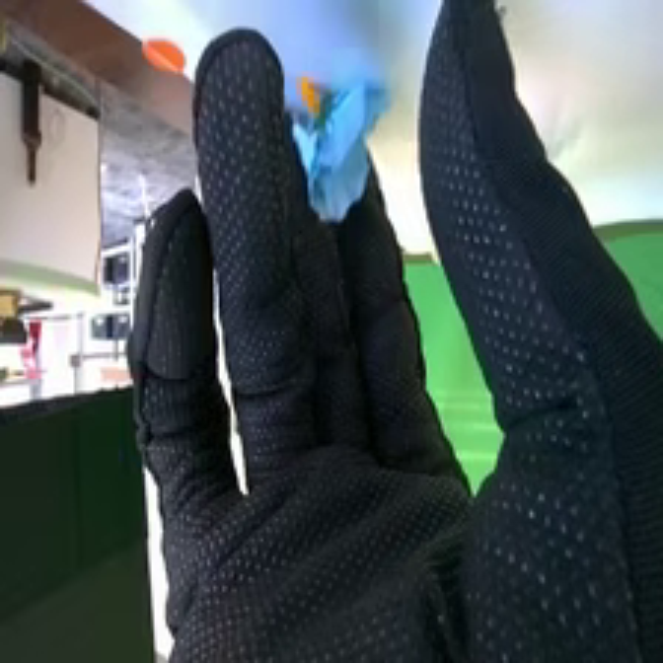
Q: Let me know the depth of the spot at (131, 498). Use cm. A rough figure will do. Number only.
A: 57
